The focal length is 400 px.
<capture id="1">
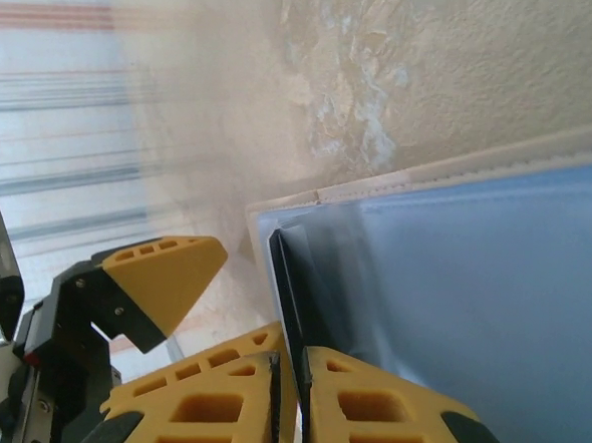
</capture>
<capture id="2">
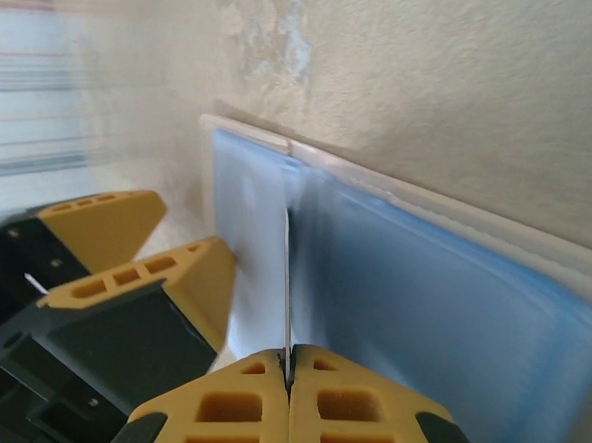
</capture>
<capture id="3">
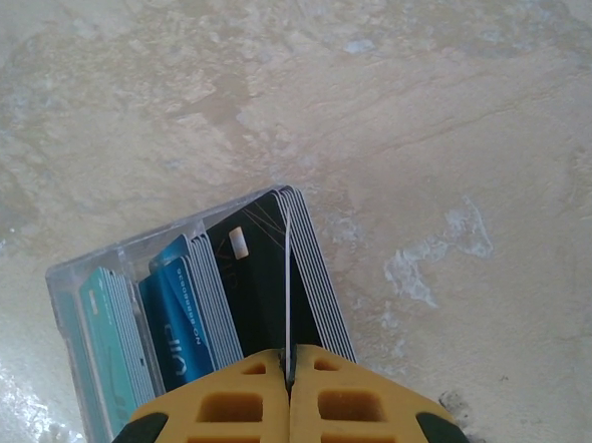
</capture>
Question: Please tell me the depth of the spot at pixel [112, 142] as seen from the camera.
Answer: 207 millimetres.

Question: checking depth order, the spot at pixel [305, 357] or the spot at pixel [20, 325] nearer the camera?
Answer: The spot at pixel [305, 357].

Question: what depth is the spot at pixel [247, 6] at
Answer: 218 millimetres.

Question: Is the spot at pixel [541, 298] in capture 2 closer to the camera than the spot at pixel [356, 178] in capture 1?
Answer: Yes.

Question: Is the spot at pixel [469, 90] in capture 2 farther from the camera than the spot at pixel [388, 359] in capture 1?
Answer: No.

